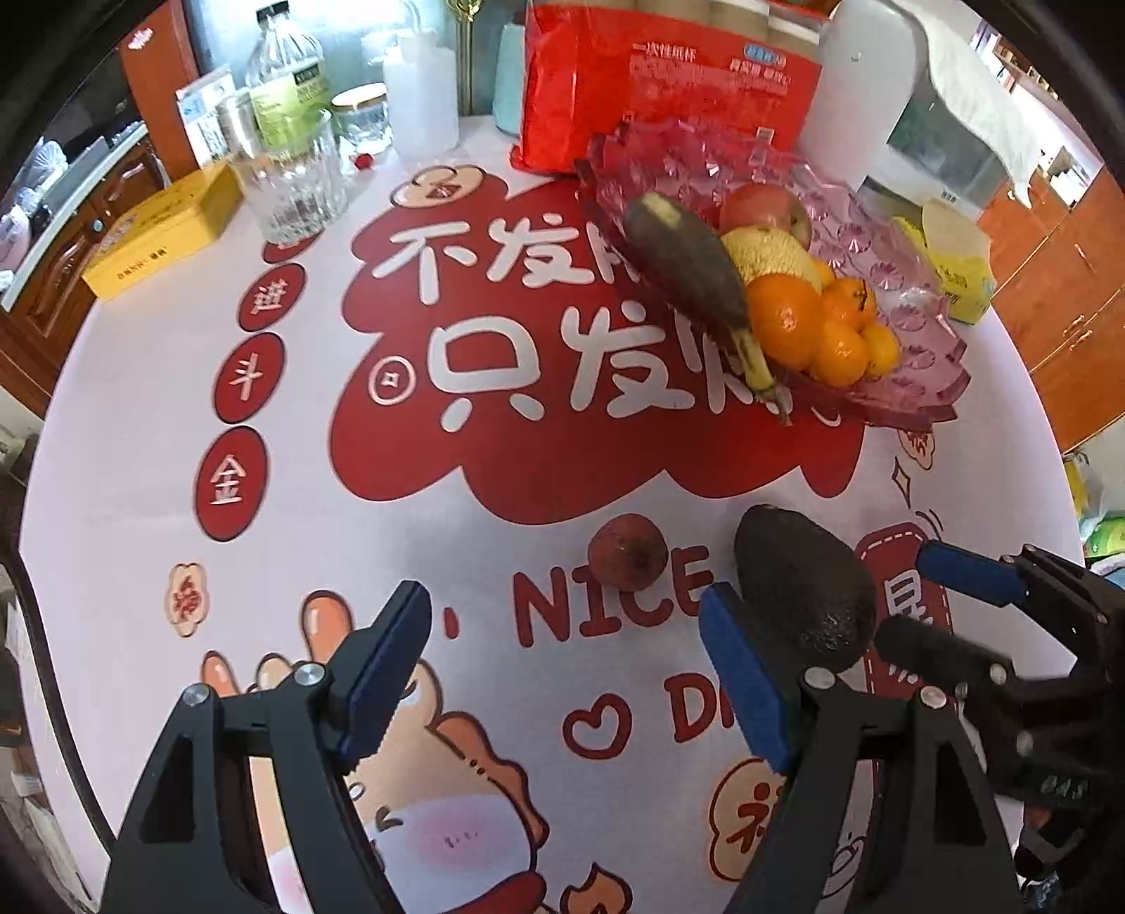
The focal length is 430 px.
Query: I'd like to know the width of the small dark red fruit located at x=626, y=553.
Result: 32 millimetres
Query: Which is farther away in this picture, the red apple located at x=756, y=204 or the small dark red fruit located at x=626, y=553?
Result: the red apple
